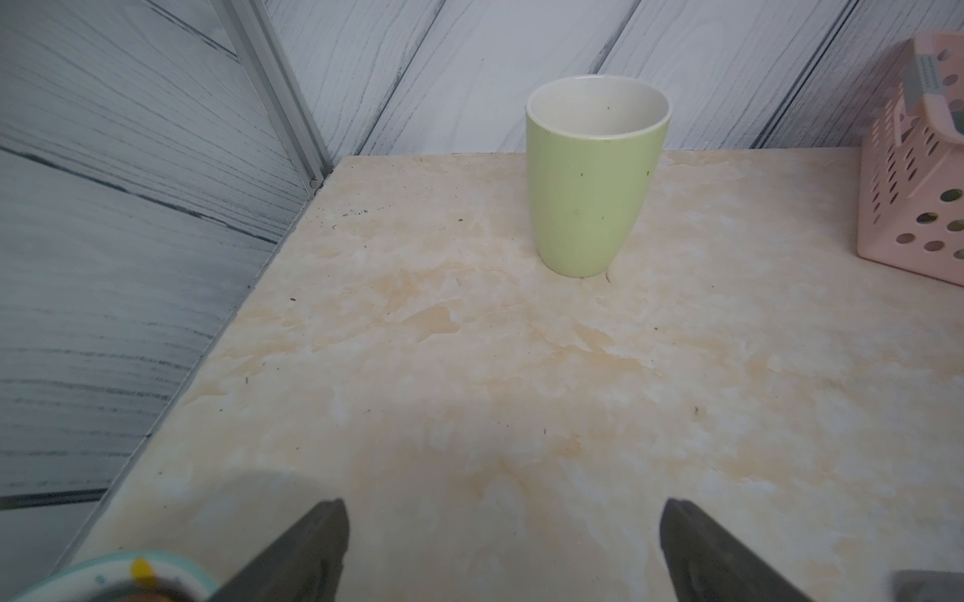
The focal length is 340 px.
From the tips of the fingers, how far is it to the green mug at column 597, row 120 in centimetres?
21.6
